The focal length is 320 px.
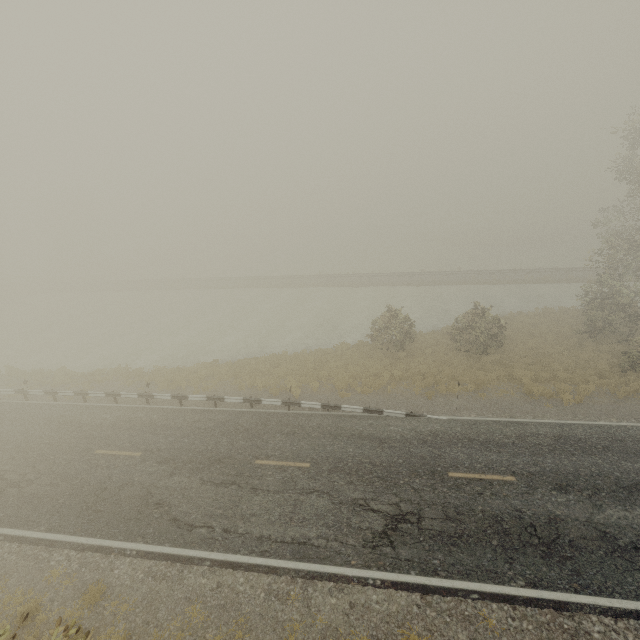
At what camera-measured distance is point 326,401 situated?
1716 cm

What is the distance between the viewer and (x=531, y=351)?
2033 centimetres

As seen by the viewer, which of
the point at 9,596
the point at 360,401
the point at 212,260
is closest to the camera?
the point at 9,596

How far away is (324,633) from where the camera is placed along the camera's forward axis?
777 cm

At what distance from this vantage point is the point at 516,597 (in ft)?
26.6

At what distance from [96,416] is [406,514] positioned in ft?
52.3

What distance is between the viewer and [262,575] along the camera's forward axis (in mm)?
9062

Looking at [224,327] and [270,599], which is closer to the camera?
[270,599]

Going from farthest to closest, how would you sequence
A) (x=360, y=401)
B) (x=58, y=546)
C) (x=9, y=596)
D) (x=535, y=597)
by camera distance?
(x=360, y=401) → (x=58, y=546) → (x=9, y=596) → (x=535, y=597)

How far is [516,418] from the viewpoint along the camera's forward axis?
14805 mm

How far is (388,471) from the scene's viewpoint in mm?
11992

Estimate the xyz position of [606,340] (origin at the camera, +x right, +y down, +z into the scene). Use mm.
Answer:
(19025, 1361, 21250)

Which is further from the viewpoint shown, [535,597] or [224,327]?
[224,327]

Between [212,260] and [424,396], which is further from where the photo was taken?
[212,260]

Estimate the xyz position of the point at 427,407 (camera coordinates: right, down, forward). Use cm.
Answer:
(540, 440, 1608)

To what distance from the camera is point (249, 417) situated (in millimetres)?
15898

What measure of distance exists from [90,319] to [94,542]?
113ft

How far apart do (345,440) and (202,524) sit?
20.1 feet

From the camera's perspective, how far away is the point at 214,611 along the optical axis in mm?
8344

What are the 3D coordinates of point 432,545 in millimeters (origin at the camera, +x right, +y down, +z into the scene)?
(3296, 6606, 9375)
